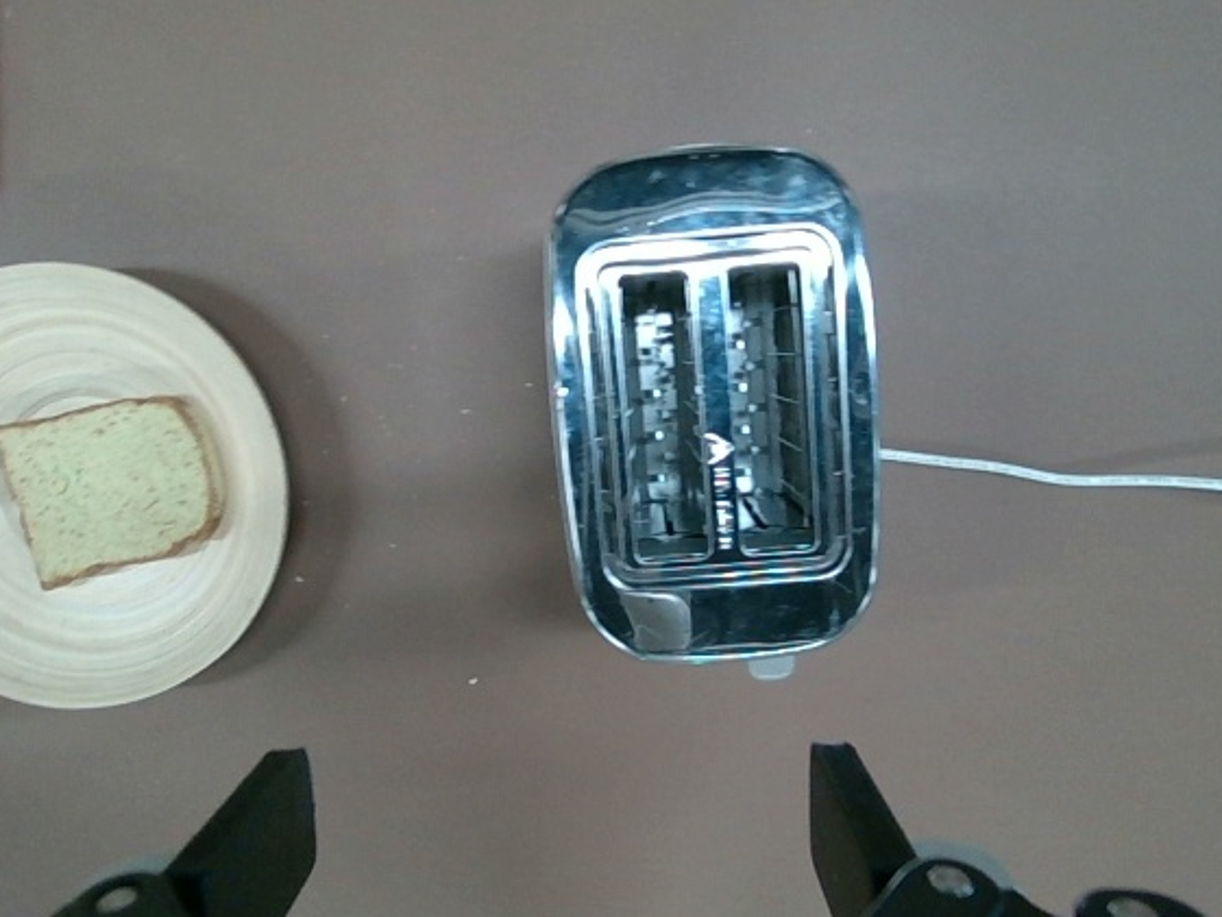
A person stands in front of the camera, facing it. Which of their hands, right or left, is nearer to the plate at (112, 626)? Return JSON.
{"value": "right"}
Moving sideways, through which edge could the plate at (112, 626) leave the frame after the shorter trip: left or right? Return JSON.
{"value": "left"}
